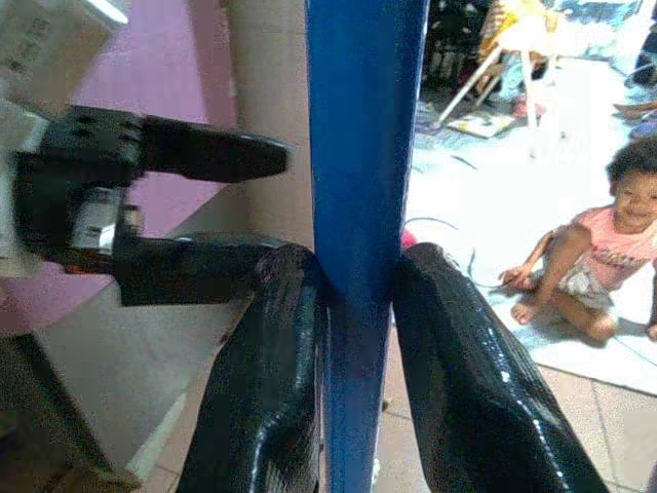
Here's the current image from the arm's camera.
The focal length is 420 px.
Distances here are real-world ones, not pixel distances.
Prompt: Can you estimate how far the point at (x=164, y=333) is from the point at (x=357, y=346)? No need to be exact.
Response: approx. 32 in

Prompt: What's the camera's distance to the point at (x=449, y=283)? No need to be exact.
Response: approx. 3 in

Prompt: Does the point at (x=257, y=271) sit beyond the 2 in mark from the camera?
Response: yes

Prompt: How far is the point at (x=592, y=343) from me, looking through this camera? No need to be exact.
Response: approx. 43 in

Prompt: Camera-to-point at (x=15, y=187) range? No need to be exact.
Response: approx. 5 in

